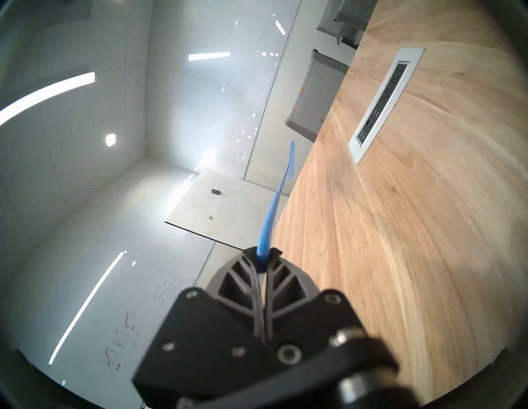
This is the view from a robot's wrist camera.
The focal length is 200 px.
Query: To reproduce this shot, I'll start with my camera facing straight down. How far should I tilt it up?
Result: Around 87 deg.
